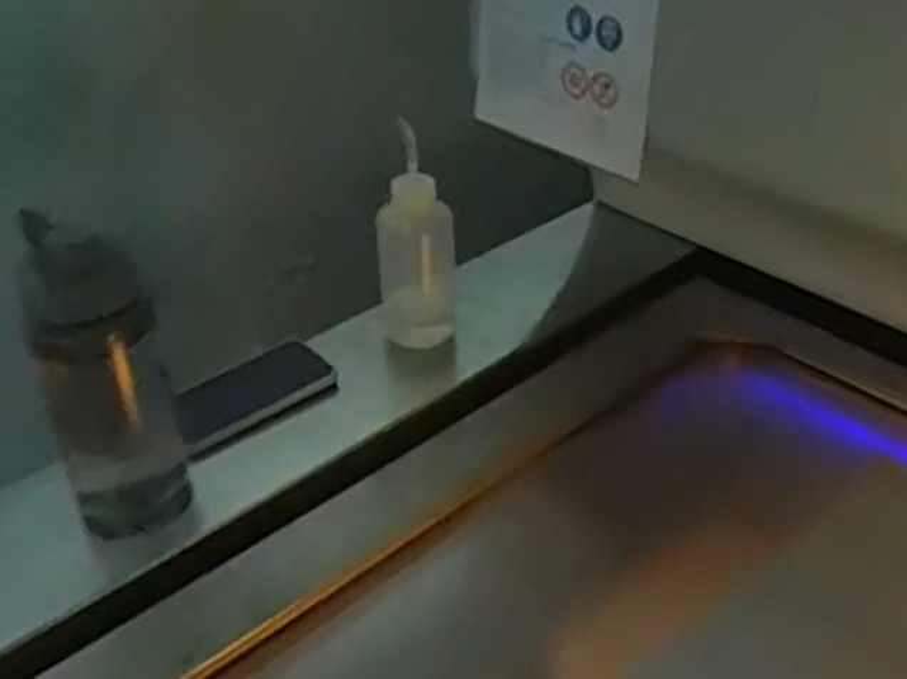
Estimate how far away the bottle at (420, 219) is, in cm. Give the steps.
Edges: (405, 119), (423, 349)
Real size: about 21.8 cm
Size in the image = sqrt((423 - 405)^2 + (349 - 119)^2) = 231 px
Focal length: about 960 px
Depth = focal length * real size / size in the image = 960 * 21.8 / 231 = 90.6 cm
